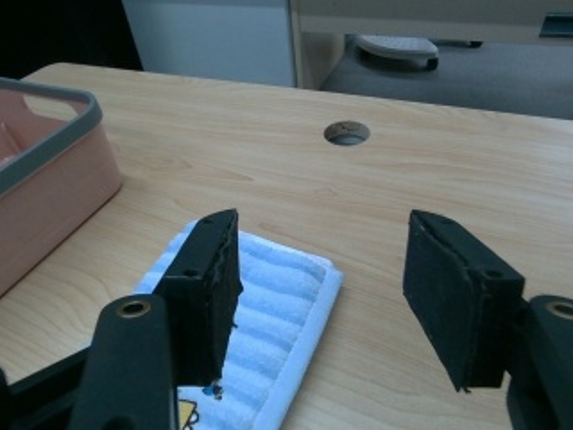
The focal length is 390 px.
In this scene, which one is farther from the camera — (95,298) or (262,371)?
(95,298)

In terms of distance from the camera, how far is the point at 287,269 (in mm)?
266

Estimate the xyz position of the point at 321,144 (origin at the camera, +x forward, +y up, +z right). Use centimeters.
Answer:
(40.9, 7.4, 3.7)

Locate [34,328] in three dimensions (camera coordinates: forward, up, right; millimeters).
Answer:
(277, -81, -179)

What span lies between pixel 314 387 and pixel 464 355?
0.173 m

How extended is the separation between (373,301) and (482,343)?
0.200 meters

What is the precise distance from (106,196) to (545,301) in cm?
36.9

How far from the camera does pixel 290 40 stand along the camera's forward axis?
4.729 feet

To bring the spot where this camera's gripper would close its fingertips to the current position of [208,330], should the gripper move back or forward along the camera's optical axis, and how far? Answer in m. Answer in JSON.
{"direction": "back", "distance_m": 0.040}

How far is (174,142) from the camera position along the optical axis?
44.0cm

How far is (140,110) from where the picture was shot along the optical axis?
50.6 centimetres

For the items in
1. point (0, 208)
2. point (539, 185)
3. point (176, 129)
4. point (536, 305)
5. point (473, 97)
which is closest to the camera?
point (536, 305)

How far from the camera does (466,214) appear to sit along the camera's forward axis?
1.038 ft

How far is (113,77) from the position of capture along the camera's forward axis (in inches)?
23.37

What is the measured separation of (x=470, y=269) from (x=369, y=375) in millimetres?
181

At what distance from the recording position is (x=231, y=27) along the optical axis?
1.463 metres

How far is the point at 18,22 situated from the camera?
51.41 inches

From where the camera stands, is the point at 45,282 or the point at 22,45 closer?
the point at 45,282

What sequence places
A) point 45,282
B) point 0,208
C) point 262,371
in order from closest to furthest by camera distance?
point 262,371, point 0,208, point 45,282

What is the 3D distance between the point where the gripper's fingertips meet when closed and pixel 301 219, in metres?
0.218

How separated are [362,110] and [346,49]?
5.735ft

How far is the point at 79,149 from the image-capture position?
1.056 ft

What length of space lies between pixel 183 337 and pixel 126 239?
0.286m

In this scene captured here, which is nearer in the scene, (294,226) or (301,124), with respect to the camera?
(294,226)

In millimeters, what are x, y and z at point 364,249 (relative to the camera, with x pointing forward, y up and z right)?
(300, -27, 60)

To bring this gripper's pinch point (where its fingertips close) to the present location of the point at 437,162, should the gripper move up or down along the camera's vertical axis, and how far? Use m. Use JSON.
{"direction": "up", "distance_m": 0.057}

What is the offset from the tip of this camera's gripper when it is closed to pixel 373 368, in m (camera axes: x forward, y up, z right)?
(0.120, -0.085, 0.042)
